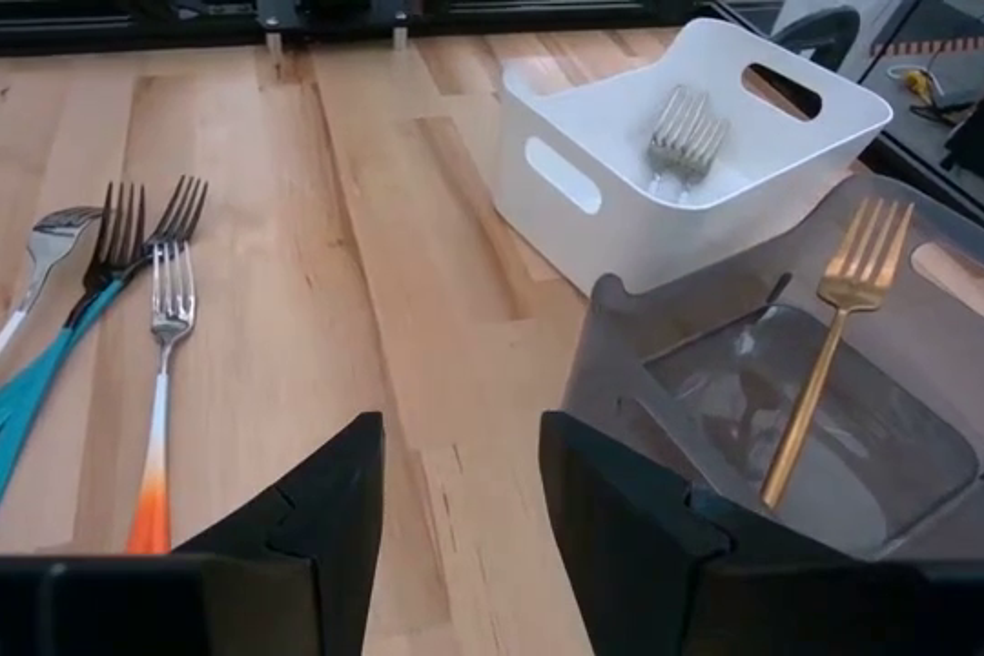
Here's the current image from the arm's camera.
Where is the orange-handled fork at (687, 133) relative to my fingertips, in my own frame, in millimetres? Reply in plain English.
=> I'd say 171 mm to the right, 41 mm up and 319 mm forward.
